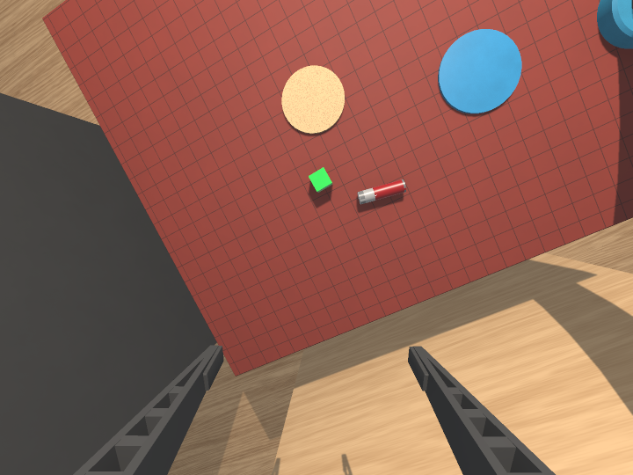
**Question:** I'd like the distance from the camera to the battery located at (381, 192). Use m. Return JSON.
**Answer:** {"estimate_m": 0.338}

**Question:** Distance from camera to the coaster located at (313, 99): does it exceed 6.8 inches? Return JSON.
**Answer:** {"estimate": true}

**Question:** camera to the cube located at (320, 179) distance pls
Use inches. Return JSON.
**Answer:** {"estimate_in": 13.3}

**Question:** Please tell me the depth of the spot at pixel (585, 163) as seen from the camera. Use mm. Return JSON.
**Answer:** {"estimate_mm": 324}

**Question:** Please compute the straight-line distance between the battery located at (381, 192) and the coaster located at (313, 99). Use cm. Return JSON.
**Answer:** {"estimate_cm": 16.3}

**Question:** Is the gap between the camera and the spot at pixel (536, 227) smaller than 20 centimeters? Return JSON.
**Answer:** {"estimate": false}

